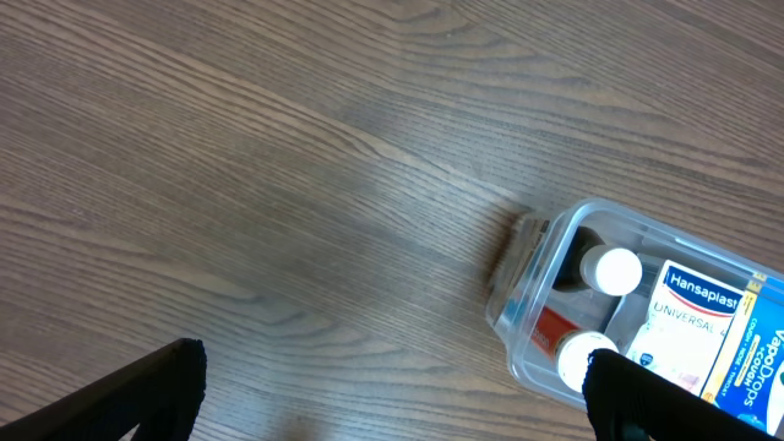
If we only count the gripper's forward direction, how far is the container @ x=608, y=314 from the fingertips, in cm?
22.0

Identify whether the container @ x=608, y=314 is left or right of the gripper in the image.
right

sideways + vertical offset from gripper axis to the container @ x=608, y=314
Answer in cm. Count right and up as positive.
[19.8, -16.5]

